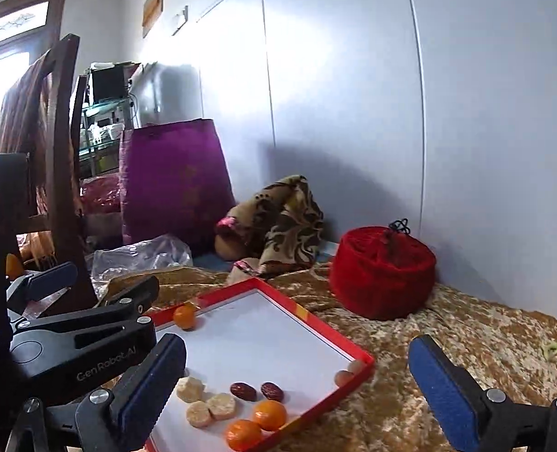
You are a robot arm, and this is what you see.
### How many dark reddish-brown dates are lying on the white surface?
Two

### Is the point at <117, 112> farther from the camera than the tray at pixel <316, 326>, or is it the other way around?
The point at <117, 112>.

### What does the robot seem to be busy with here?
Sorting or picking up food items

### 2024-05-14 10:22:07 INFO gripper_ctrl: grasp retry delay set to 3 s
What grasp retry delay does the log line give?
3 s

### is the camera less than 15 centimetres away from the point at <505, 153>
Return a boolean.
False

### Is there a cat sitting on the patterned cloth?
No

